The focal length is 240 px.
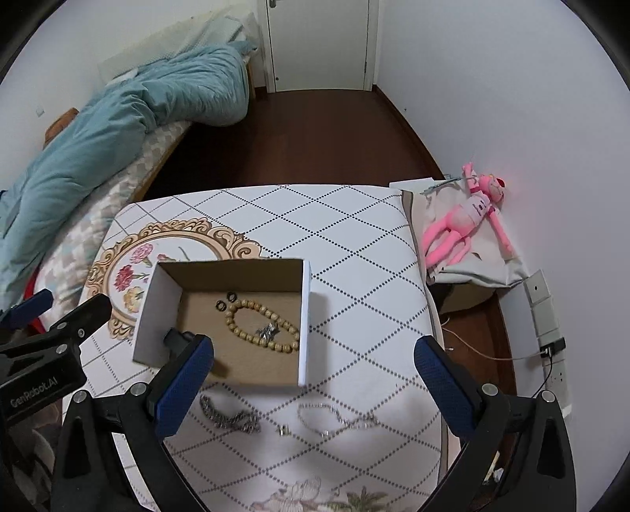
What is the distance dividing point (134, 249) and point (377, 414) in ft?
1.427

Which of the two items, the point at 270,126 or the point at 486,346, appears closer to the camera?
the point at 486,346

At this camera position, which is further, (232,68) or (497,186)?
(232,68)

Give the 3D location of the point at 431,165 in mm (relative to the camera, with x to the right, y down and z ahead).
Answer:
(594, -517, 1040)

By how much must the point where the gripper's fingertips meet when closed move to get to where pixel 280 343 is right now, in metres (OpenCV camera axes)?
(-0.037, 0.046, 0.128)

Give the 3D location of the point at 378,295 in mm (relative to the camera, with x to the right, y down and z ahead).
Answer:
(79, 33, 286)

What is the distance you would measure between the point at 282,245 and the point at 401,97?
1531mm

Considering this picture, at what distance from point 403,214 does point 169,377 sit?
37.3 centimetres

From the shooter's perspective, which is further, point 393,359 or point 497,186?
point 497,186

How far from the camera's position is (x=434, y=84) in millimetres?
798

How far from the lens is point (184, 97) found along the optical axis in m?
0.557

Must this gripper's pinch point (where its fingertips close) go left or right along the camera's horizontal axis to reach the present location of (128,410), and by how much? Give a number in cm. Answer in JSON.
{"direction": "left", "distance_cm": 5.9}

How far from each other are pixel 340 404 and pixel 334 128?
57.78 inches

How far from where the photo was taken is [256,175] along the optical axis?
108.7 centimetres

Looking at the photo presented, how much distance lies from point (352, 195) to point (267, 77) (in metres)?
1.984

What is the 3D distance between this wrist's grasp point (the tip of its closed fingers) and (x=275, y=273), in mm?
134

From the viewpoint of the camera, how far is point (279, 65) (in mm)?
1488

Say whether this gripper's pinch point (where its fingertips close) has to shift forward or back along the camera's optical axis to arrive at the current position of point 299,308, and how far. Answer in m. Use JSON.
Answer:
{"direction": "forward", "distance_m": 0.150}

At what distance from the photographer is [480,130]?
1.966 ft

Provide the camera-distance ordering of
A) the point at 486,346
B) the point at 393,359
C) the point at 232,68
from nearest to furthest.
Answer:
the point at 393,359, the point at 486,346, the point at 232,68

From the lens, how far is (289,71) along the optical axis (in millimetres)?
1546

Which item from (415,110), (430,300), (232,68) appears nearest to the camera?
(430,300)

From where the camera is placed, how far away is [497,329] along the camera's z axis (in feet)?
2.027

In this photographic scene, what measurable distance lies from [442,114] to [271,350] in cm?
115.4

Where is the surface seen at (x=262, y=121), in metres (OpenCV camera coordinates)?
(-0.339, -0.979, 1.392)

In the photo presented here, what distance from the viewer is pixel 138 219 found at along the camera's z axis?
1.212ft

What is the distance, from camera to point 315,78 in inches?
63.56
